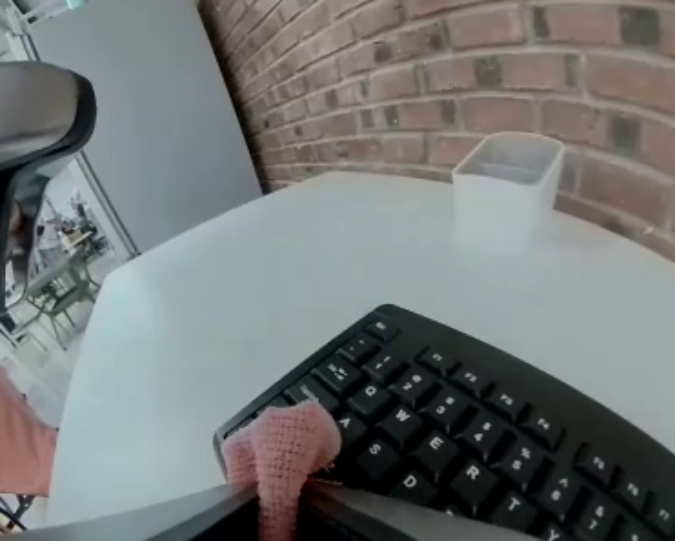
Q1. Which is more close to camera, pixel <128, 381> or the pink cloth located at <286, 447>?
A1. the pink cloth located at <286, 447>

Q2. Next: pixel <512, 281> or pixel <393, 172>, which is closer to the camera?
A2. pixel <512, 281>

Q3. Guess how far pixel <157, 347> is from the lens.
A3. 8.6 in

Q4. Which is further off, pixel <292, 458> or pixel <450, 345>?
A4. pixel <450, 345>

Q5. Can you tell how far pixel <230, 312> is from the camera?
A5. 9.7 in

